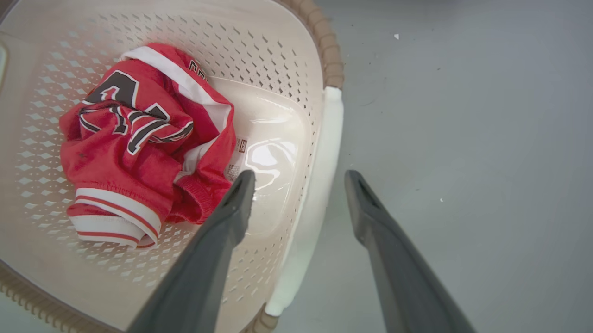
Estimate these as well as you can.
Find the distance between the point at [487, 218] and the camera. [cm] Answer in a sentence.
The estimated depth of the point at [487, 218] from the camera is 26.9 cm.
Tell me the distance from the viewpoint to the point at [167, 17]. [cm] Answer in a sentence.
The camera sees the point at [167, 17] at a depth of 21.4 cm.
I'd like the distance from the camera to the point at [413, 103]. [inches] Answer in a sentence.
The distance between the lens and the point at [413, 103] is 11.2 in.
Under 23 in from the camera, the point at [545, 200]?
Yes
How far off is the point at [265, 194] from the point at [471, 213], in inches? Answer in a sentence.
The actual distance between the point at [471, 213] and the point at [265, 194] is close to 10.0 in.
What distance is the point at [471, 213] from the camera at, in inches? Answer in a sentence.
Relative to the camera, the point at [471, 213] sits at a depth of 10.7 in.
